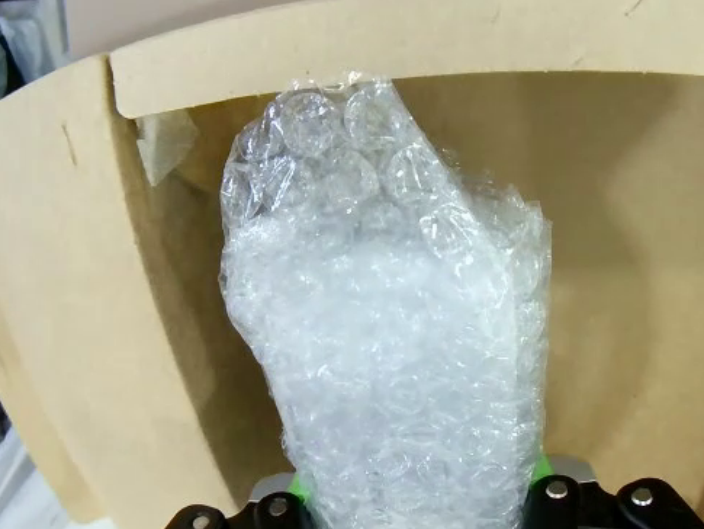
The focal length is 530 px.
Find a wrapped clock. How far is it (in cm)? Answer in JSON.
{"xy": [388, 349], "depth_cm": 9.1}
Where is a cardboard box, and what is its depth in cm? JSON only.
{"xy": [648, 218], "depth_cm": 17.1}
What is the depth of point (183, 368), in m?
0.115
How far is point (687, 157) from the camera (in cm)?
16.0
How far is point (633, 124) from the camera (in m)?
0.157
